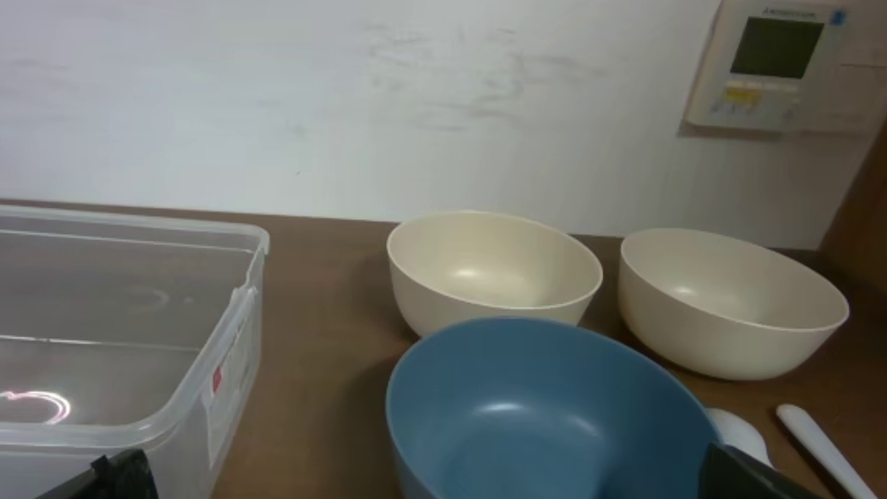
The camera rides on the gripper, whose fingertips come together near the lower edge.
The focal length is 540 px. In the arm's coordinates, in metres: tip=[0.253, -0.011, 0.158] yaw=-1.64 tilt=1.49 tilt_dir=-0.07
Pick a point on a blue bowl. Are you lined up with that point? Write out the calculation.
Blue bowl: at (552, 441)
Spot straight below the gripper: below the picture
Gap right in the picture ≈ 0.097 m
Gap up in the picture ≈ 0.173 m
Picture right, in the arm's axes = (cos(yaw), sin(yaw)) = (cos(-1.64), sin(-1.64)) = (-0.069, -0.998)
Picture up, in the arm's axes = (-sin(yaw), cos(yaw)) = (0.998, -0.069)
Move = gap right × picture right + gap up × picture up = 0.097 × (-0.069, -0.998) + 0.173 × (0.998, -0.069) = (0.166, -0.109) m
Target = tip + move = (0.253, -0.011) + (0.166, -0.109) = (0.419, -0.120) m
Length of the move = √(0.166² + (-0.109)²) = 0.199 m
Lined up (within 0.02 m)? 0.199 ≥ 0.02, so no
